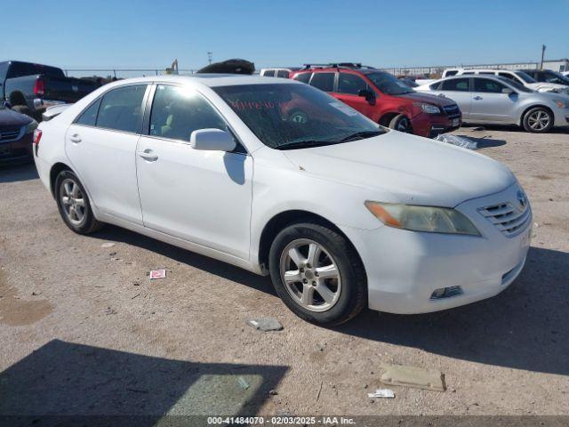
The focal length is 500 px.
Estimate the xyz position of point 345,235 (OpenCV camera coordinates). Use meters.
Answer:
(0.37, 0.13, 3.04)

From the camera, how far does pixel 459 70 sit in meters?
19.1

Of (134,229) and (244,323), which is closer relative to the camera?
(244,323)

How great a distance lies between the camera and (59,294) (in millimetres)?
3943

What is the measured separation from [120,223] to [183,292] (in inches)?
44.8

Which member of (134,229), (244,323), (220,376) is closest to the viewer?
(220,376)

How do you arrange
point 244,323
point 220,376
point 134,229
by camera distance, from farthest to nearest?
point 134,229, point 244,323, point 220,376

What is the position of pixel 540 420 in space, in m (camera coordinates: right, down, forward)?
(1.28, 1.03, 2.48)

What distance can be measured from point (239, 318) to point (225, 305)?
0.73 feet

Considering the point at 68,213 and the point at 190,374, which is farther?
the point at 68,213

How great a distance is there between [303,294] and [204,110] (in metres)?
1.63

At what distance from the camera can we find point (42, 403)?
267cm

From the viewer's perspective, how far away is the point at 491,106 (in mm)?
12953

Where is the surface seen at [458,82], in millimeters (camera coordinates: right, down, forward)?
(4758, -3590, 13562)

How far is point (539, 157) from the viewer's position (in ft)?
30.0

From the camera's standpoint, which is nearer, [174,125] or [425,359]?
[425,359]

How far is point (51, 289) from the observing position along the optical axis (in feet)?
13.3

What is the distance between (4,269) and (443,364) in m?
3.82

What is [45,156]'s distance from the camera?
5.23m

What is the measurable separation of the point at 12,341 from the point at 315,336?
2.01 meters

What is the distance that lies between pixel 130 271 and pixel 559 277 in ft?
11.8

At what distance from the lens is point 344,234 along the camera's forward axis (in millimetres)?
3049

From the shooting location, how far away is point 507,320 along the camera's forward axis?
341cm
